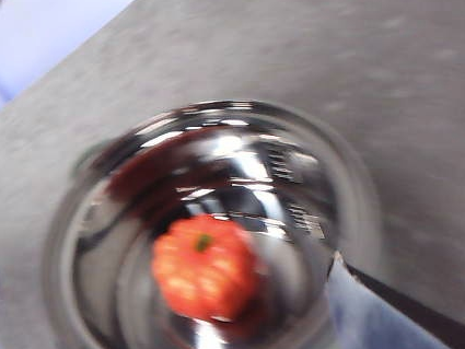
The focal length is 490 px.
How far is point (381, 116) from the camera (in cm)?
49.5
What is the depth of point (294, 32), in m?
0.624
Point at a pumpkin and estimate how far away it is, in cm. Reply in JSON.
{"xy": [204, 267], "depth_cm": 35.0}
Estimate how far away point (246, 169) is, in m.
0.417
